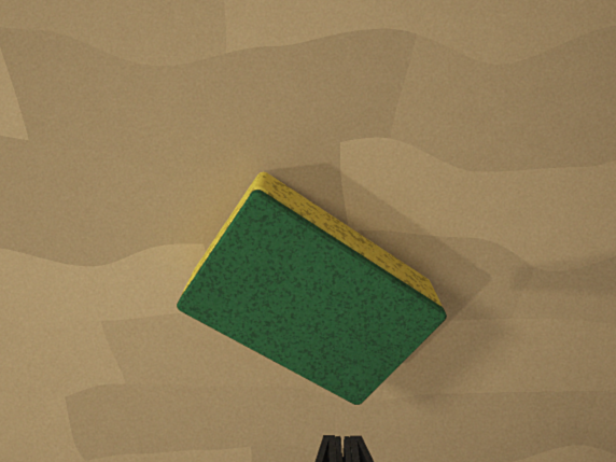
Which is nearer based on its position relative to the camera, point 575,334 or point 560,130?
point 560,130

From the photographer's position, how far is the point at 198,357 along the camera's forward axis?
0.23 meters

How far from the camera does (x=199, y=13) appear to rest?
0.16 m

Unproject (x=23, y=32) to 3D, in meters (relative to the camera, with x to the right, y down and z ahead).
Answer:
(-0.107, -0.074, 0.164)

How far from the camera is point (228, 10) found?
0.528 feet

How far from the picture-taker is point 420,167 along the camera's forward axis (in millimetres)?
185

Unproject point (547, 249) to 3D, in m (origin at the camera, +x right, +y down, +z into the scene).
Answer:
(0.111, 0.009, 0.200)

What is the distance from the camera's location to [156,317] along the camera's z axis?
0.22 meters

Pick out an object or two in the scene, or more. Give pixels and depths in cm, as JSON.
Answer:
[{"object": "sponge", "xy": [310, 293], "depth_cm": 17.5}]

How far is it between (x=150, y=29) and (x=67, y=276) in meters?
0.12

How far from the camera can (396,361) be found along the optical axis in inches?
7.44

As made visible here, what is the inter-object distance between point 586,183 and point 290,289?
136 millimetres

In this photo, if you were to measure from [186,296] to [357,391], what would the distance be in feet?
0.29

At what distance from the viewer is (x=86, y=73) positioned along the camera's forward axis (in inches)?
6.69

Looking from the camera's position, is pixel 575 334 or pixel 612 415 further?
pixel 612 415

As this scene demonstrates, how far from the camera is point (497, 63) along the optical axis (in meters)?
0.17

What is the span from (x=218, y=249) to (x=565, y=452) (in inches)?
9.50

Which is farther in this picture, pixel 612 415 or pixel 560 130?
pixel 612 415
